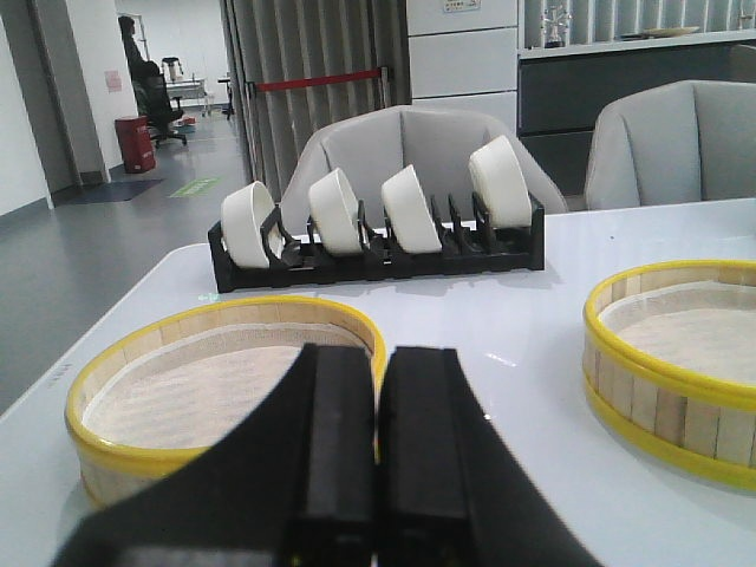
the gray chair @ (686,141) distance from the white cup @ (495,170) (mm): 597
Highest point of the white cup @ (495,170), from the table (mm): 145
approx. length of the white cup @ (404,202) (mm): 102
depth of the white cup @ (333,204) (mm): 701
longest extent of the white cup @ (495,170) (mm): 105
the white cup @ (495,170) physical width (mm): 58
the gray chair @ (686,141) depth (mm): 1076
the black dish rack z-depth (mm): 730
